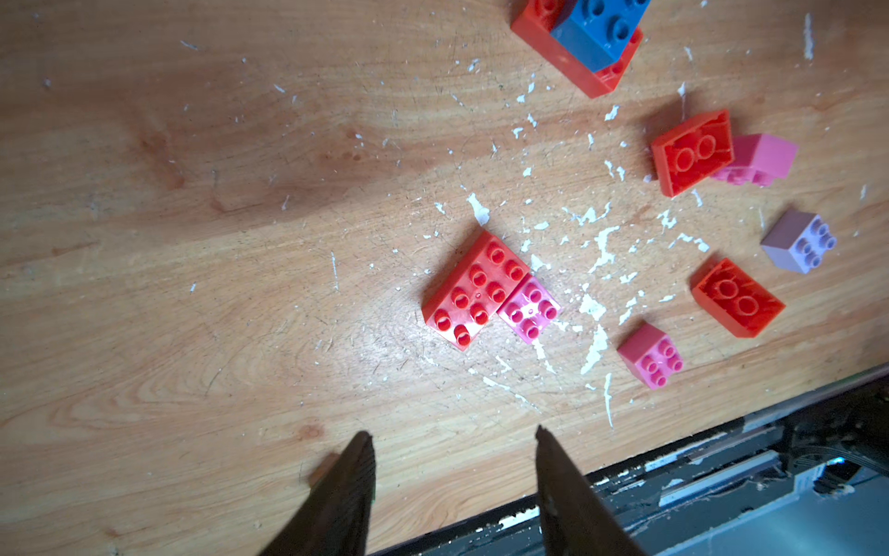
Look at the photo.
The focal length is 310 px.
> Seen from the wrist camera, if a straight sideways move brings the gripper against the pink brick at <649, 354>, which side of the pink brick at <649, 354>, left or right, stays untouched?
right
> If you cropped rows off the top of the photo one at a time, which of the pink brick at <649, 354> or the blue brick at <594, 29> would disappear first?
the blue brick
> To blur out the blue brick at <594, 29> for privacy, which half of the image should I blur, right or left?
right
